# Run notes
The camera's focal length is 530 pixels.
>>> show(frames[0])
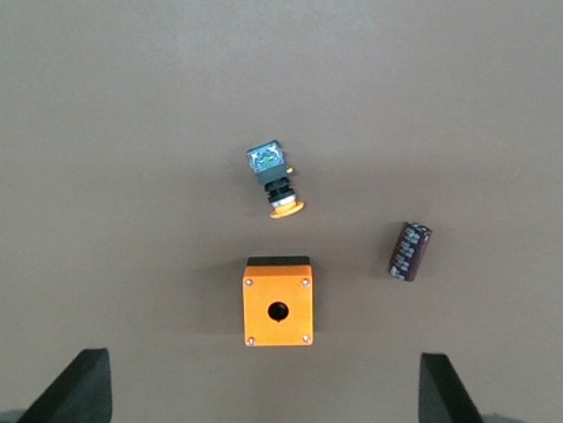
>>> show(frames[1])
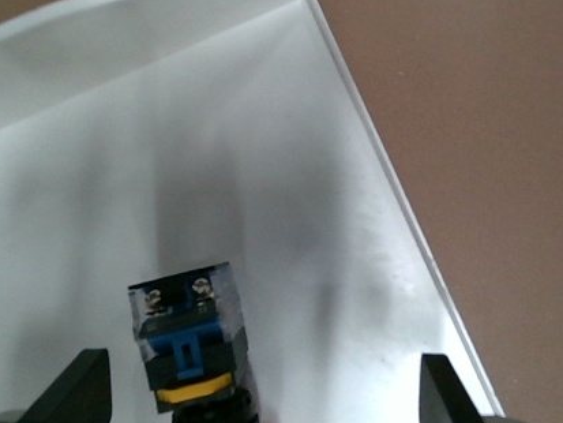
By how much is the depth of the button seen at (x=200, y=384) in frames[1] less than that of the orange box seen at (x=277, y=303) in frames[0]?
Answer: 0.394 meters
